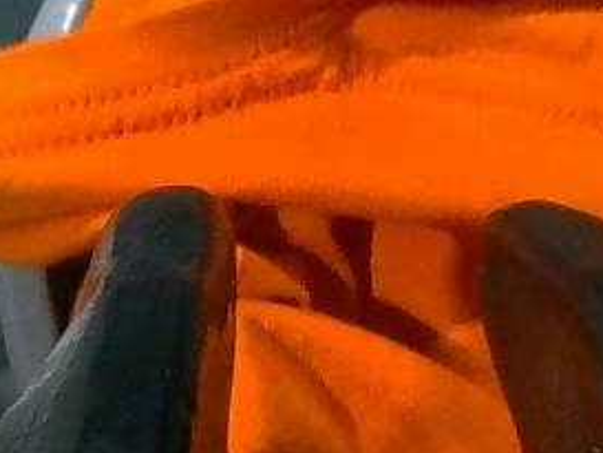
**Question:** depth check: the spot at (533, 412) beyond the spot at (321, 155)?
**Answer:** no

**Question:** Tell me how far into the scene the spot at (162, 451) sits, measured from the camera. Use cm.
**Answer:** 6.0

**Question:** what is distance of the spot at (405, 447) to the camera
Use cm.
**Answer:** 14.5

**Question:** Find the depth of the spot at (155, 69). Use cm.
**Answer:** 17.2

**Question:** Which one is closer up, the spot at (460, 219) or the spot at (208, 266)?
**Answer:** spot at (208, 266)

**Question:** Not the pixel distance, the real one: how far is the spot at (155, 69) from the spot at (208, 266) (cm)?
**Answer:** 9.9

